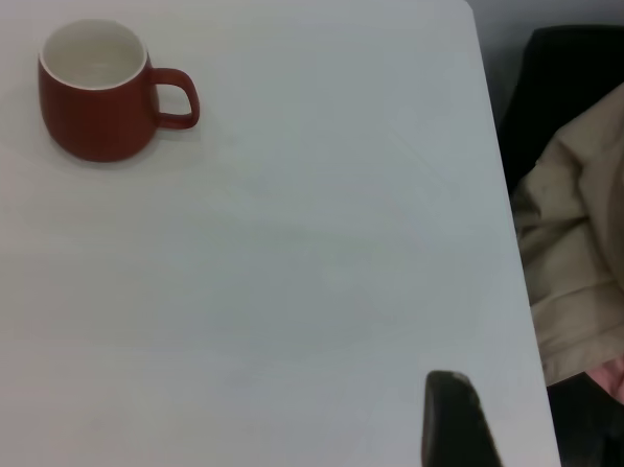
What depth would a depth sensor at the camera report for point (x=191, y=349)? Close to 0.467 meters.
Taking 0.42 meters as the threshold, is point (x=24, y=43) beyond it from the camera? Yes
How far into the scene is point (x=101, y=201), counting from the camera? Approximately 0.517 meters.
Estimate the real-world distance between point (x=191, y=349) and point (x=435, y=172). About 0.281 meters.
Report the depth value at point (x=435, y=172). It's 0.598 meters away.
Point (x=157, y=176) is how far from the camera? Close to 0.539 meters.
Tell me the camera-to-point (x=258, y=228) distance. It's 0.531 meters away.
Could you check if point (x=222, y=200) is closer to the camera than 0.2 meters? No
